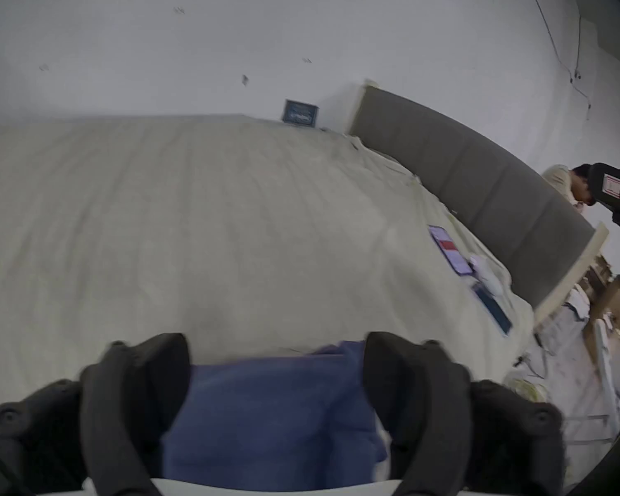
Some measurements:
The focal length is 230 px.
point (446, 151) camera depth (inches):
26.6
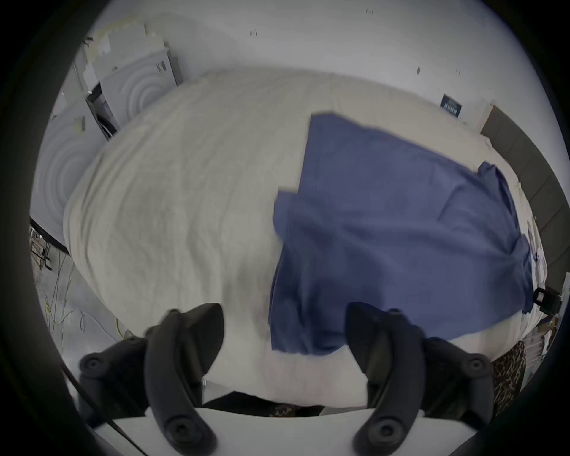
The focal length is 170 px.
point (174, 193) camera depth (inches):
7.8
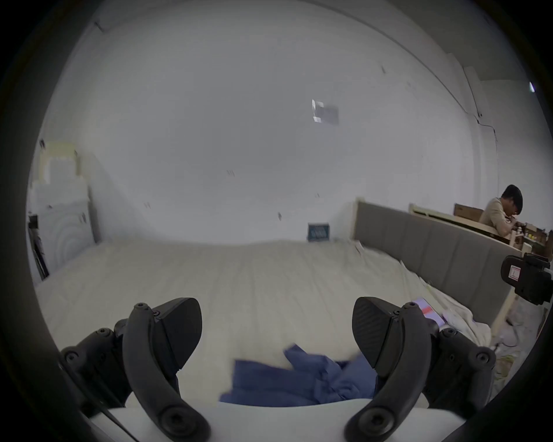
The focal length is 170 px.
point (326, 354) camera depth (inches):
12.5
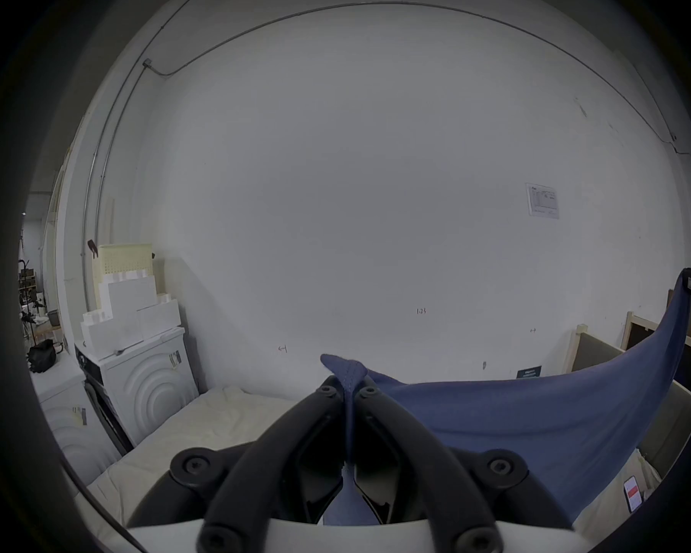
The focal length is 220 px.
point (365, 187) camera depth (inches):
33.6
